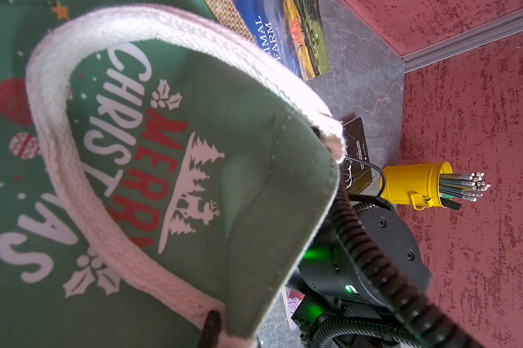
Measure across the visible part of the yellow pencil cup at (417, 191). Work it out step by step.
Actual span ≈ 9.9 cm
Endpoints: (416, 164), (418, 210)
Apparent span = √((418 - 416)² + (210 - 164)²) = 46 px
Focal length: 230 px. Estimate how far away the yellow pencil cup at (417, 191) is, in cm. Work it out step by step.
Depth = focal length × actual span / apparent span = 230 × 9.9 / 46 = 49.5 cm
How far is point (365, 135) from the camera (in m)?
0.547
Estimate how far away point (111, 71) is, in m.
0.124
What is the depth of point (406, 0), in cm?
50.8
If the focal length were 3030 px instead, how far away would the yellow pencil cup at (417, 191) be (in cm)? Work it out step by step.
Depth = focal length × actual span / apparent span = 3030 × 9.9 / 46 = 652.1 cm
